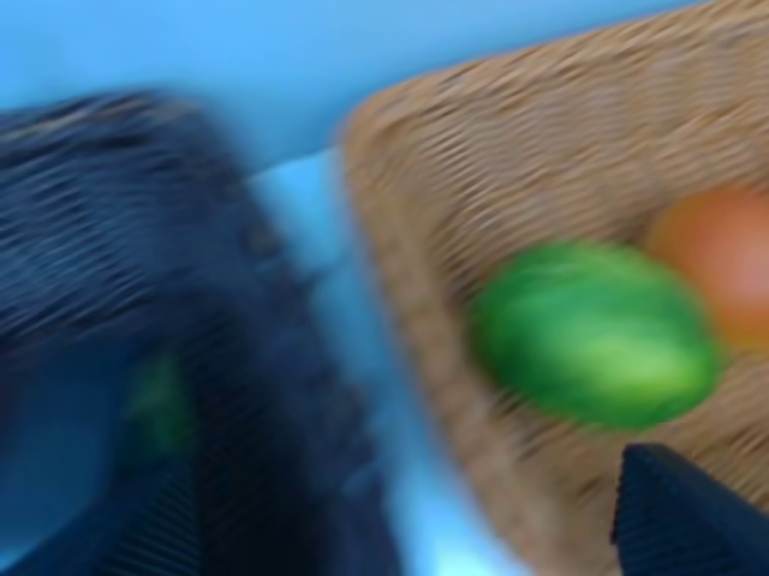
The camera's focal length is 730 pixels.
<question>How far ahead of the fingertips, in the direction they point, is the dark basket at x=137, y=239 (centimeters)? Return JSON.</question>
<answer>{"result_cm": 16.5}</answer>
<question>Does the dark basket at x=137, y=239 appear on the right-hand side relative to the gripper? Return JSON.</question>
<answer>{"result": false}</answer>
